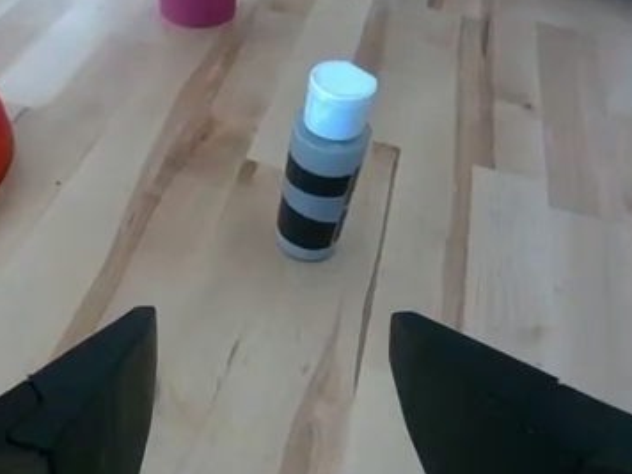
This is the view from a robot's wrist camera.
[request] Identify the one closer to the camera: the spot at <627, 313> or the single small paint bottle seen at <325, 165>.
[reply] The single small paint bottle seen at <325, 165>
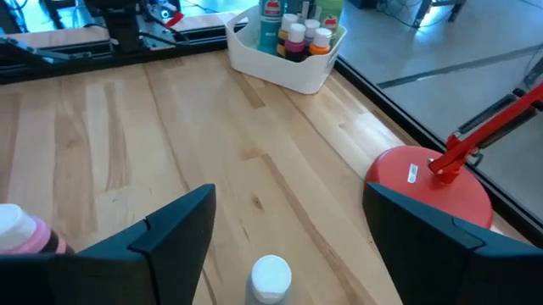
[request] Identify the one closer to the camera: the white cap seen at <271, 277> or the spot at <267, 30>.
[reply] The white cap seen at <271, 277>
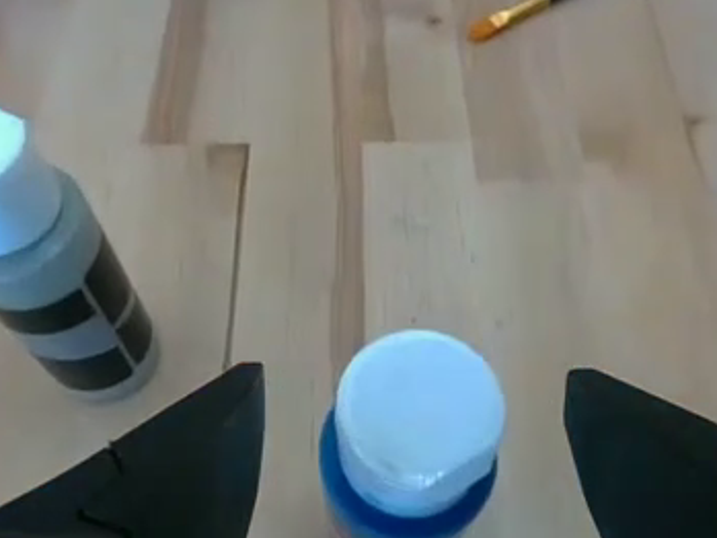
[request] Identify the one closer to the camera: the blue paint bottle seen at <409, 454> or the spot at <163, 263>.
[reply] The blue paint bottle seen at <409, 454>
